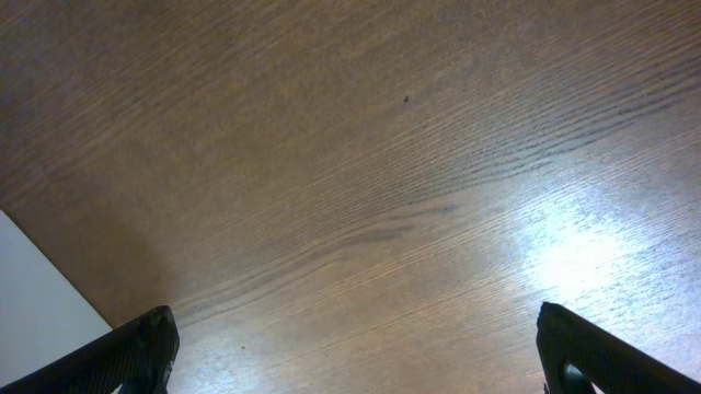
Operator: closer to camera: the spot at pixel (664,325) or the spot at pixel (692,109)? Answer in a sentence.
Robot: When the spot at pixel (664,325) and the spot at pixel (692,109) are compared by distance to the camera, the closer is the spot at pixel (692,109).
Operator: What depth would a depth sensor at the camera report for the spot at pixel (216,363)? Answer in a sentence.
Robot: The spot at pixel (216,363) is at a depth of 343 mm.
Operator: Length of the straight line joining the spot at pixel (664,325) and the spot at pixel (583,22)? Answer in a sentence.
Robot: The distance from the spot at pixel (664,325) to the spot at pixel (583,22) is 260 mm.
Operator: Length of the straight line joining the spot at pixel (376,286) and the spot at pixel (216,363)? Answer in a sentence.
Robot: A string stretched from the spot at pixel (376,286) to the spot at pixel (216,363) would measure 179 mm.
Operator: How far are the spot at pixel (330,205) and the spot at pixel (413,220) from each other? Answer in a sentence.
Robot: In the real scene, the spot at pixel (330,205) and the spot at pixel (413,220) are separated by 67 mm, point to point.
